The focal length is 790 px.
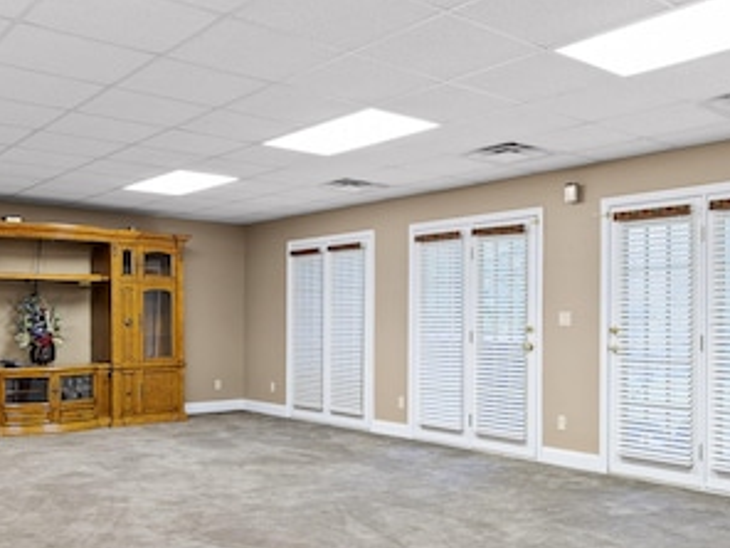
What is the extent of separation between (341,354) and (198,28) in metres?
5.47

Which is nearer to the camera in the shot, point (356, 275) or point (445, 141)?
point (445, 141)

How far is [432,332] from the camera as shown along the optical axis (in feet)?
24.6

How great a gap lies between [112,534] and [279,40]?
107 inches

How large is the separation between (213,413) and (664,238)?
592 centimetres

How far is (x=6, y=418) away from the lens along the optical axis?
25.8 feet

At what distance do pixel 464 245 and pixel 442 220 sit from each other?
14.5 inches

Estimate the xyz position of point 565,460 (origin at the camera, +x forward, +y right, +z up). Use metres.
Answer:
(6.24, 1.62, -1.51)

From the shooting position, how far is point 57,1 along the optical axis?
3.18m

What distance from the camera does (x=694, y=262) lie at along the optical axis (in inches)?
215

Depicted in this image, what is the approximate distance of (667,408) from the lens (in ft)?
18.3

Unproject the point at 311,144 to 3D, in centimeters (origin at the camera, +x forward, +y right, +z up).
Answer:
(559, -37, 90)

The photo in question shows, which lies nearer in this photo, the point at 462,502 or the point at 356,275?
the point at 462,502

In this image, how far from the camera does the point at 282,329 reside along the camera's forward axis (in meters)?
9.41

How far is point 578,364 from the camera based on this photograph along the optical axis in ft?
20.4

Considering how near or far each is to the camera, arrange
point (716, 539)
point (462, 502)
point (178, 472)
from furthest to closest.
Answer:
1. point (178, 472)
2. point (462, 502)
3. point (716, 539)

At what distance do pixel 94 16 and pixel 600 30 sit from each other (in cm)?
212

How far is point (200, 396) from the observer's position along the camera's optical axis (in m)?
9.61

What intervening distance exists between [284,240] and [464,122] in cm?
480

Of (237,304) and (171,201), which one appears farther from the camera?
(237,304)

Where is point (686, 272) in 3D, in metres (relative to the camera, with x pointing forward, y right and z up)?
(5.52, 2.28, 0.00)

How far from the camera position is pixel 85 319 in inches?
354

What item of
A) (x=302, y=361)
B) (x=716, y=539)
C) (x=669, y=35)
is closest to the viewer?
(x=669, y=35)
